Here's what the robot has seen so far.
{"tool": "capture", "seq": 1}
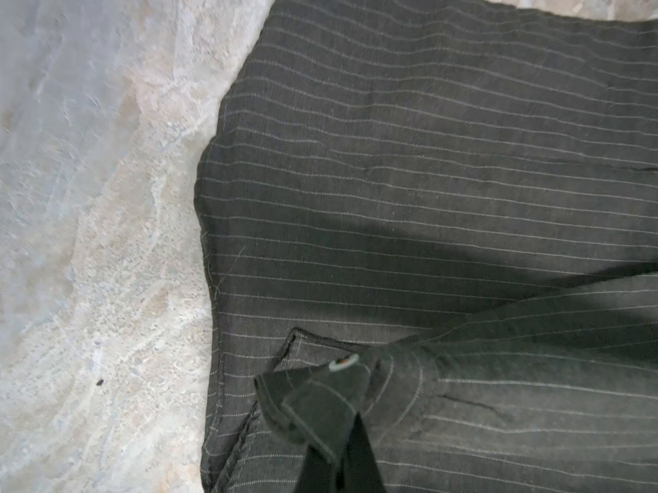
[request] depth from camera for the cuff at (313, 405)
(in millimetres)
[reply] Depth: 79 mm.
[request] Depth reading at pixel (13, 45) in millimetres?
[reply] The camera is 196 mm from pixel (13, 45).
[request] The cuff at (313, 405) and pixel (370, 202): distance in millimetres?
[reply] About 145 mm.
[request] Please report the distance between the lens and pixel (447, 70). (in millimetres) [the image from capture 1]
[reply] 213 mm or so.
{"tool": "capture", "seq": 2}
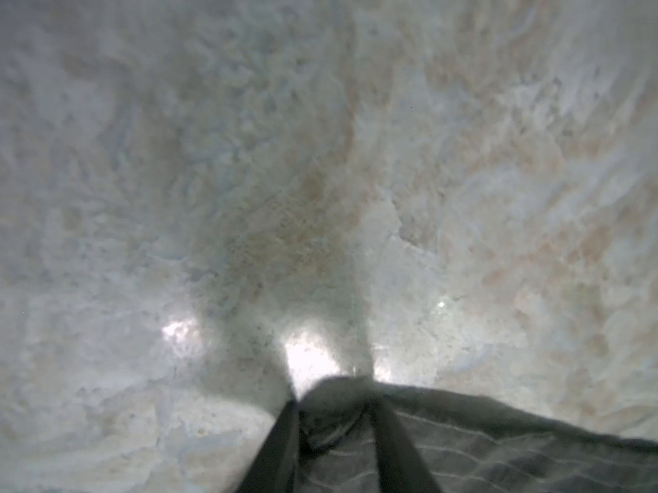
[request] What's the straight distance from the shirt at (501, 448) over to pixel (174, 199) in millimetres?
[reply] approx 160 mm
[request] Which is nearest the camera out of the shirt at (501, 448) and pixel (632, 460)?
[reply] The shirt at (501, 448) is nearer the lens.
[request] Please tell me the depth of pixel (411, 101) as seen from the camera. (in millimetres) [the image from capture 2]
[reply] The depth is 65 mm.
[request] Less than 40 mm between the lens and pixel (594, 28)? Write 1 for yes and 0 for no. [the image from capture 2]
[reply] 0
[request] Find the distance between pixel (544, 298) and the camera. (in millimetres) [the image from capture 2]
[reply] Its depth is about 96 mm.
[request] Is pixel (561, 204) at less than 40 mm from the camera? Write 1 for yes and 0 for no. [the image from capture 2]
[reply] 0
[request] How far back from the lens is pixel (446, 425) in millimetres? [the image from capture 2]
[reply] I'd say 110 mm.
